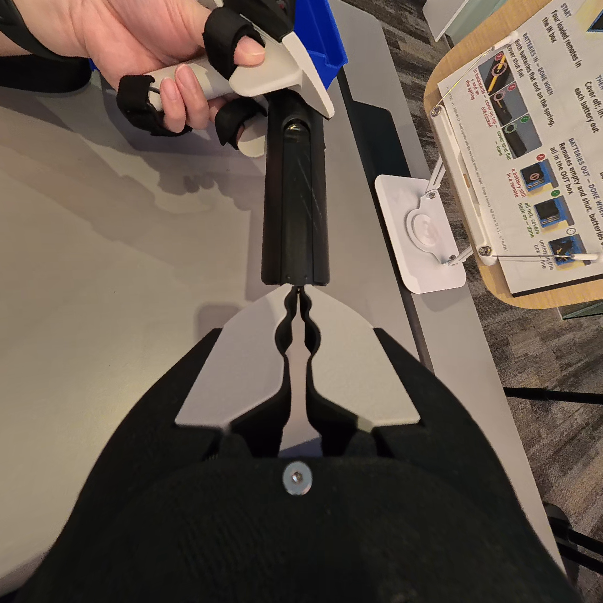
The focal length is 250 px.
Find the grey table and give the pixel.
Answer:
[114, 261]

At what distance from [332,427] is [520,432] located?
207.0 centimetres

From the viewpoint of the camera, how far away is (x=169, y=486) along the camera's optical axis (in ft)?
0.16

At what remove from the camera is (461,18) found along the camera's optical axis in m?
2.44

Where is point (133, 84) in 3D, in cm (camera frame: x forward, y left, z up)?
(18.0, 11.9, 15.5)

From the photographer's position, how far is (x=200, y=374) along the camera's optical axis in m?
0.08

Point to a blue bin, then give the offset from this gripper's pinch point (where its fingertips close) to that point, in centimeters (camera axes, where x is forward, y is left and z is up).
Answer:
(323, 39), offset (21.6, -3.2, 36.7)

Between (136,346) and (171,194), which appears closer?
(136,346)

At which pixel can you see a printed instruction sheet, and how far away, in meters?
[538,147], 0.269 meters

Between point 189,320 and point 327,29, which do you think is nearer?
point 189,320

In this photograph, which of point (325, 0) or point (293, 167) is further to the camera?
point (325, 0)

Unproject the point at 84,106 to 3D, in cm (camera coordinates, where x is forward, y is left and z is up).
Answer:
(28.8, 24.7, 22.2)

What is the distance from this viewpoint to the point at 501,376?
5.140 ft

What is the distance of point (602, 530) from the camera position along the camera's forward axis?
1.58m

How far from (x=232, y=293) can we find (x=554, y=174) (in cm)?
36.8

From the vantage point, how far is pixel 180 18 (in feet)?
0.54

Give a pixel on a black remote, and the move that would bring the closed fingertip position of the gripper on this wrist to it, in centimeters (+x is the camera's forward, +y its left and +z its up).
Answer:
(295, 202), offset (1.8, 0.3, 5.7)

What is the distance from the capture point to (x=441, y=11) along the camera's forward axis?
2.34 metres

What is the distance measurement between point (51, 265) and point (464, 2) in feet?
11.75

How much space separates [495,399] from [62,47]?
0.67m

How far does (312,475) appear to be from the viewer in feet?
0.17
